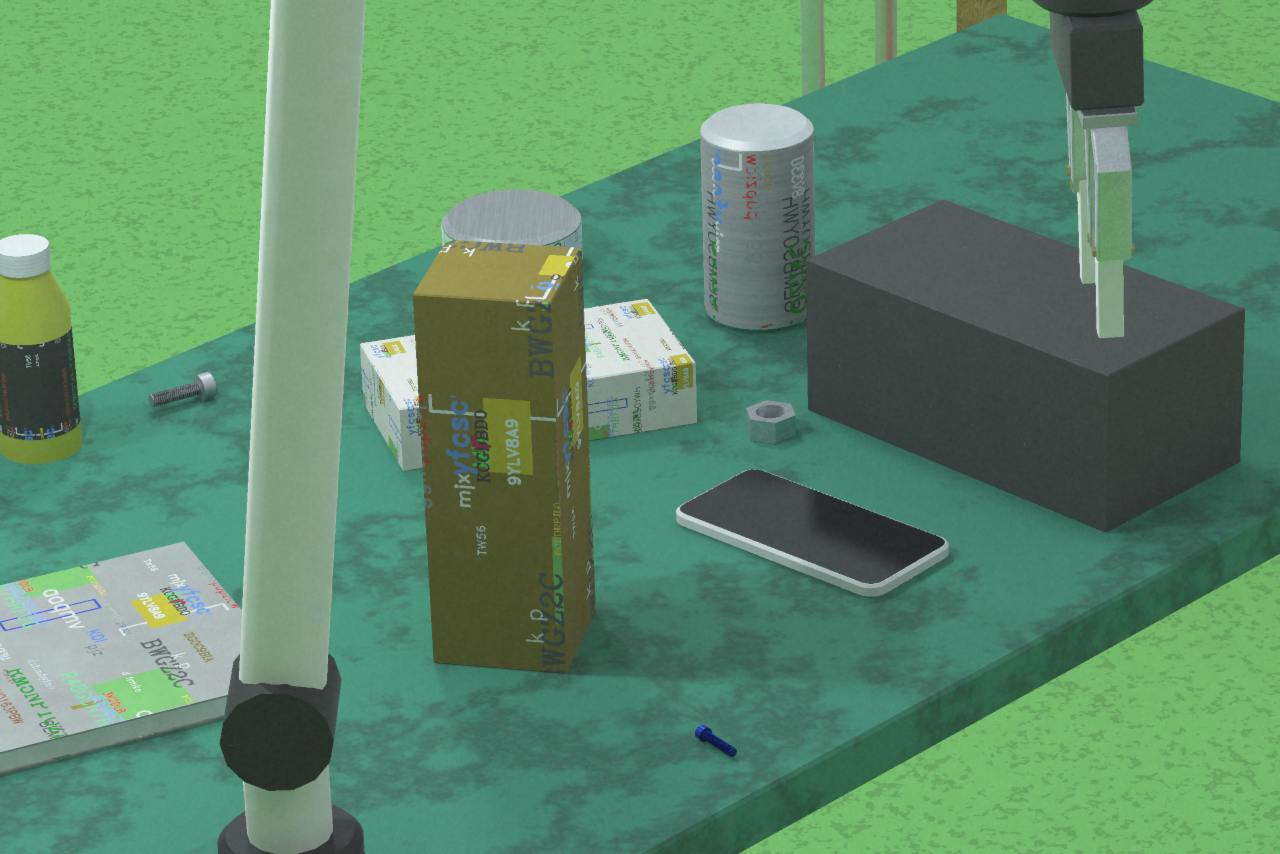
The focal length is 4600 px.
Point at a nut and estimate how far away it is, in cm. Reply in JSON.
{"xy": [770, 422], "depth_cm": 257.7}
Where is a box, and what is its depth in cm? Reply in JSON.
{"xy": [1023, 364], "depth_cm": 247.7}
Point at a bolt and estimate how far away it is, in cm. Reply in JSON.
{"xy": [197, 388], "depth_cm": 264.8}
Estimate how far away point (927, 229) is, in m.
2.608
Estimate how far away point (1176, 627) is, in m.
3.989
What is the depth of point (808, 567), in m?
2.437
